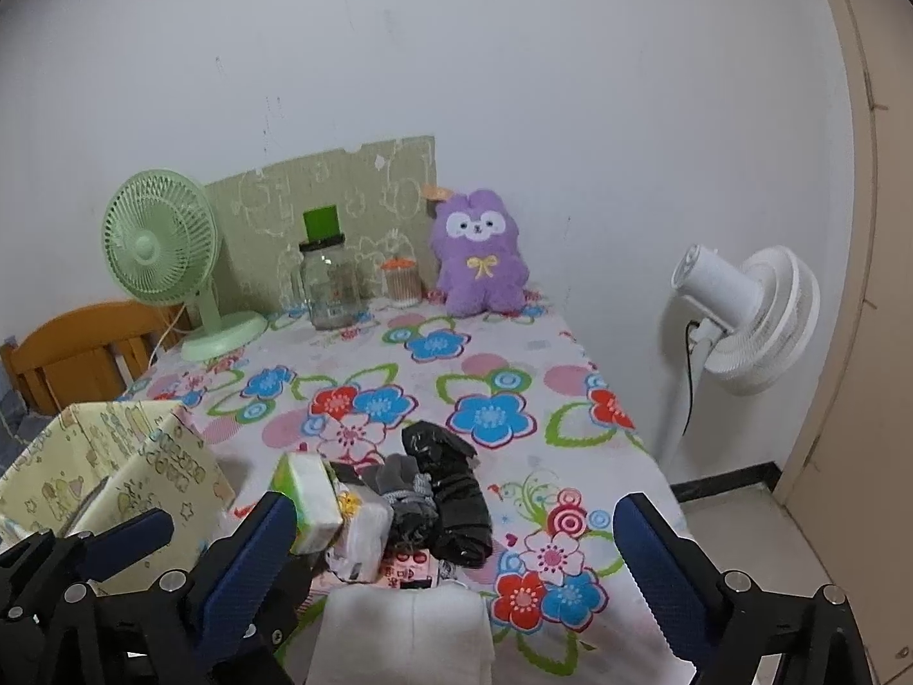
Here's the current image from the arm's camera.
Q1. If you rotated the image a half turn, which side of the purple plush rabbit would the green fan be on, right or left?
A1. right

Q2. Going straight to the green fan from the purple plush rabbit, does the wrist move toward the image's left or right side?
A2. left

